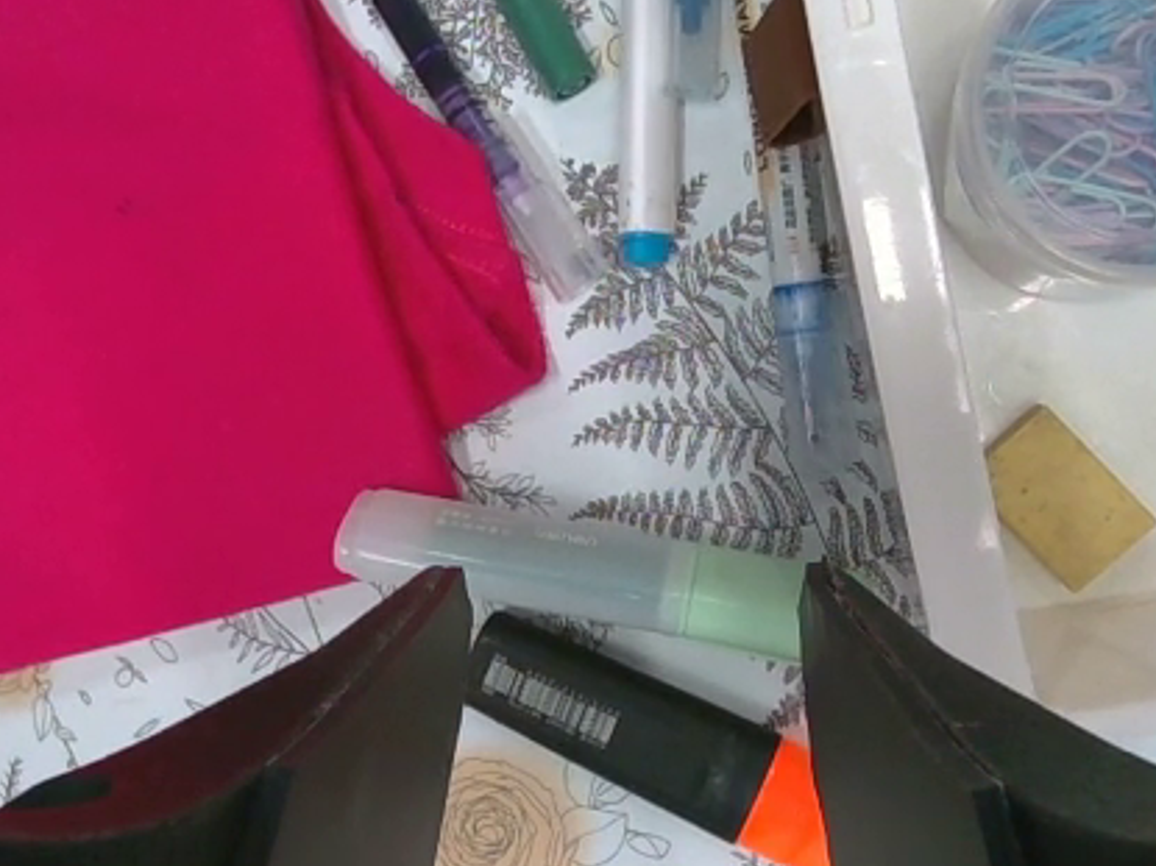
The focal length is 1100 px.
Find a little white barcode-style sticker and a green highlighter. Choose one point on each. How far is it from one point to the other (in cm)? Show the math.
Little white barcode-style sticker: pixel (589, 719), depth ≈ 24.9 cm
Green highlighter: pixel (600, 572), depth ≈ 23.6 cm
Offset across the image ≈ 3.5 cm
Depth offset = 24.9 − 23.6 = 1.3 cm
Total distance = √(offset across the image² + depth offset²) = √(3.5² + 1.3²) = 3.7 cm
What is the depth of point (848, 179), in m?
0.171
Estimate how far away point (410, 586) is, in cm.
13.6
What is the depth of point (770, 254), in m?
0.241
